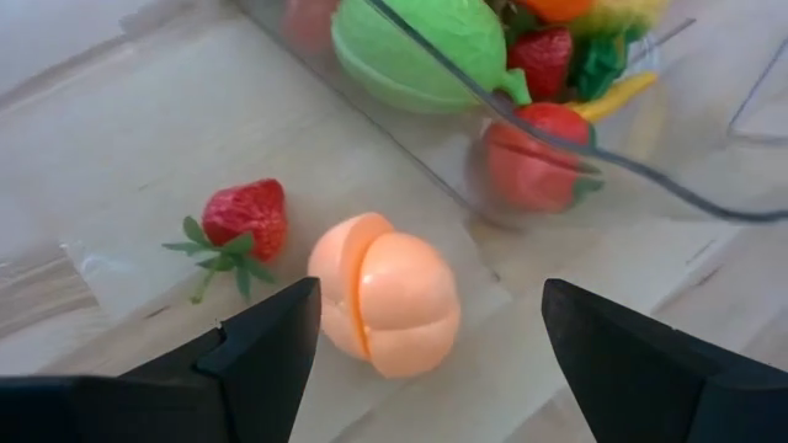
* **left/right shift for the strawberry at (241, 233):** 6.6cm to the left
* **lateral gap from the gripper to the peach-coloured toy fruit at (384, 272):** 1.5cm to the left
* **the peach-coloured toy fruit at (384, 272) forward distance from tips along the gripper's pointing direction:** 2.6cm
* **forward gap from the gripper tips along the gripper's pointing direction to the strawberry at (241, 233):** 3.6cm
